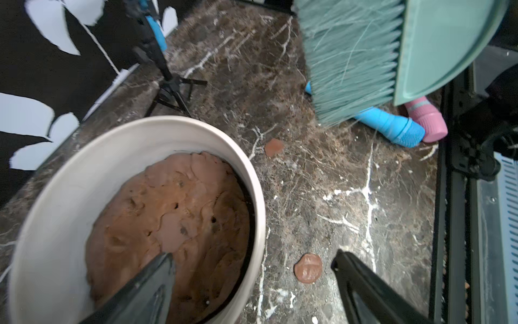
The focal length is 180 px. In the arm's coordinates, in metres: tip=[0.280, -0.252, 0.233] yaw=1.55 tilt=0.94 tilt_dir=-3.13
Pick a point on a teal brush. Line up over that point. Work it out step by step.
Teal brush: at (385, 51)
Going straight down, the gripper lands at: (257, 258)
Offset right in the picture ≈ 0.092 m
Offset up in the picture ≈ 0.120 m
Picture right, in the arm's axes = (cos(yaw), sin(yaw)) = (cos(1.55), sin(1.55)) = (0.021, 1.000)
Picture up, in the arm's axes = (-sin(yaw), cos(yaw)) = (-1.000, 0.021)
Move = offset right × picture right + offset up × picture up = 0.092 × (0.021, 1.000) + 0.120 × (-1.000, 0.021) = (-0.118, 0.095) m
New position = tip + move = (0.280, -0.252) + (-0.118, 0.095) = (0.162, -0.157) m
Distance to move = √((-0.118)² + 0.095²) = 0.151 m
Lined up before the move (within 0.02 m)? 0.151 ≥ 0.02, so no
